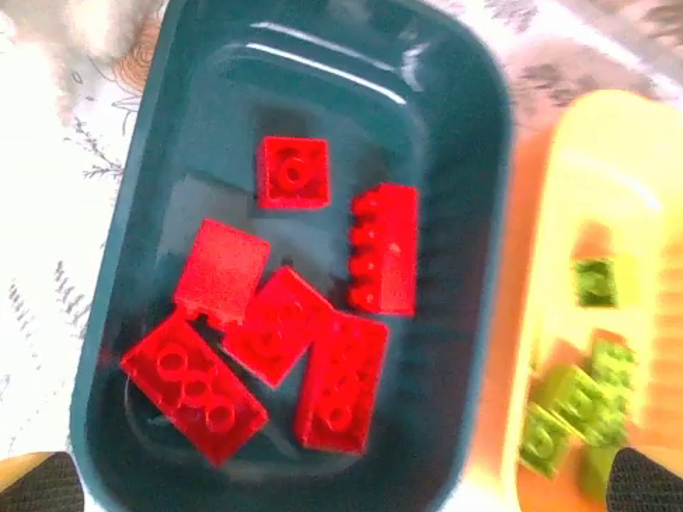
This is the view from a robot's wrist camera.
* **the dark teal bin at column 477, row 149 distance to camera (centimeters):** 28.0
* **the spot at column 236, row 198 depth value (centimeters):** 27.6
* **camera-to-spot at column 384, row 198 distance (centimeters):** 27.4
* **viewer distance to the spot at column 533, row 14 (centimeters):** 36.7
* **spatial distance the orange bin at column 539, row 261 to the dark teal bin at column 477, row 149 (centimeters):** 6.5
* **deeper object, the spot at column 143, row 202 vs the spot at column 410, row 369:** spot at column 410, row 369
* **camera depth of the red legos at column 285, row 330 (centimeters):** 25.6
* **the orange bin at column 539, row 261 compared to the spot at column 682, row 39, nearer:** orange bin at column 539, row 261
